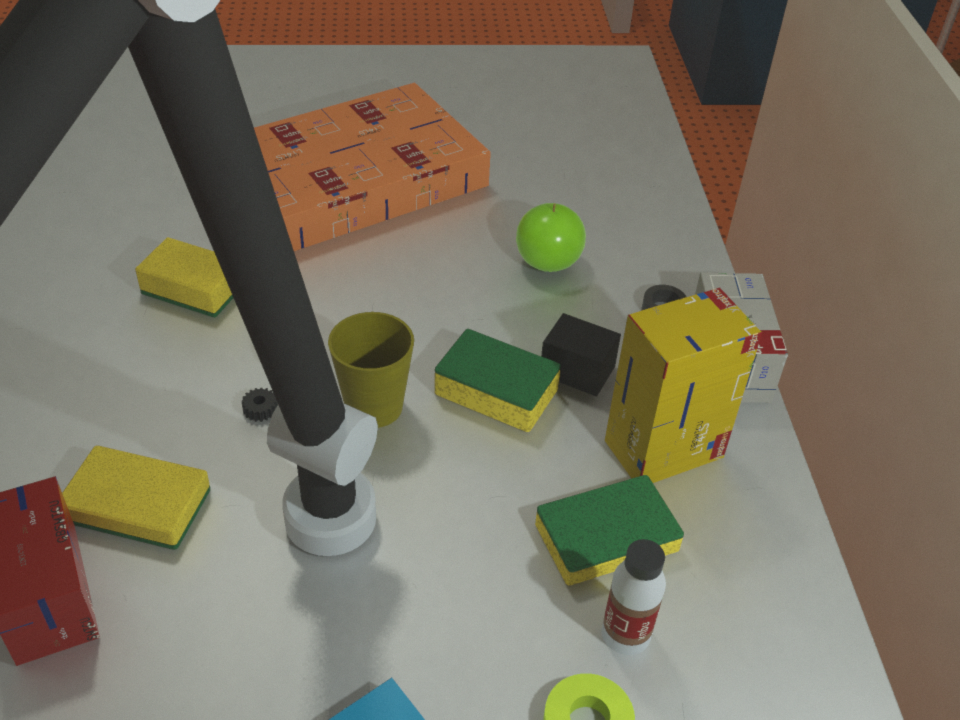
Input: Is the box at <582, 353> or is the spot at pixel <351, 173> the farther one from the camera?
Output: the spot at pixel <351, 173>
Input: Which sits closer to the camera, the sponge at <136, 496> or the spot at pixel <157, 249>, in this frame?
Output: the sponge at <136, 496>
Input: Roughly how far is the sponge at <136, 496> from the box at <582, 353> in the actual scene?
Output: ~45.0 cm
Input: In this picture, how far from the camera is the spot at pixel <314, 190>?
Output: ~125.5 cm
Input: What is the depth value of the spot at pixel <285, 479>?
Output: ~101.2 cm
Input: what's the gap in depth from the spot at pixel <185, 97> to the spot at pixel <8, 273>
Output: ~64.7 cm
